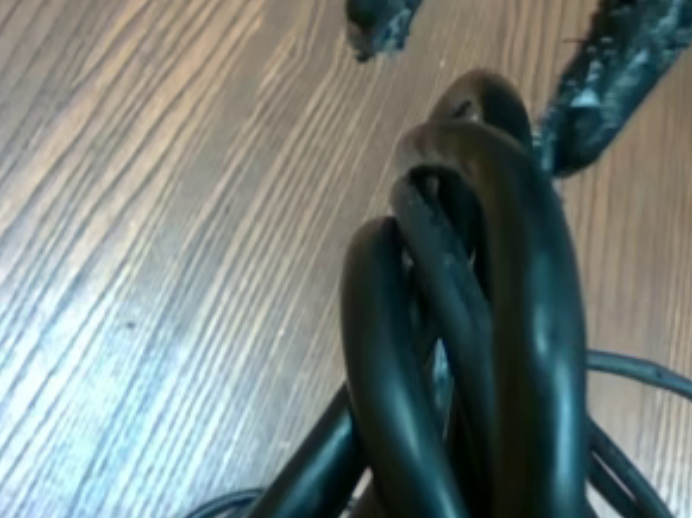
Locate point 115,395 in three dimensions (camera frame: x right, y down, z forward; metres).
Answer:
(-0.080, 0.048, 0.298)

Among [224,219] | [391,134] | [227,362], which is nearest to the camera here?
[227,362]

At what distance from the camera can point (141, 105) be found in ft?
1.118

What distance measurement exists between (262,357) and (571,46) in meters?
0.233

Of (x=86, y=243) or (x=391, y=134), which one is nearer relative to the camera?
(x=86, y=243)

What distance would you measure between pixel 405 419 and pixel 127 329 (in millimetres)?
256

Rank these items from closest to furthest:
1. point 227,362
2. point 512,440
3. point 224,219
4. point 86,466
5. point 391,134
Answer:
point 512,440 → point 86,466 → point 227,362 → point 224,219 → point 391,134

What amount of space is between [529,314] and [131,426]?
0.843ft

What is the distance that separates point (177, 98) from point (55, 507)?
16.5cm

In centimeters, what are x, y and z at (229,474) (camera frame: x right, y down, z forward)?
(-4.0, 7.6, 29.4)

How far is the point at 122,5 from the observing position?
0.357 meters

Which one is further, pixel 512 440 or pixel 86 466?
pixel 86 466

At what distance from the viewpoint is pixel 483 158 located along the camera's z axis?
0.071 meters

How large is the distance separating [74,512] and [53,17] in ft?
0.659

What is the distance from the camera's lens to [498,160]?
7.0 cm

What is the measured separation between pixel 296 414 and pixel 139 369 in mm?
59

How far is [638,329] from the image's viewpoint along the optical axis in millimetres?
344

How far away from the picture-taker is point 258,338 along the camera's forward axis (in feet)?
1.029

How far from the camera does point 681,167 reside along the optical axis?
383mm

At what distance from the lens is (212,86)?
35.0cm

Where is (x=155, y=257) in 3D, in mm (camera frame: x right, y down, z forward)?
(-72, -1, 318)

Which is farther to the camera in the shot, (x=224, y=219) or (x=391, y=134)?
(x=391, y=134)

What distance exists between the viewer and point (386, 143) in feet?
1.166
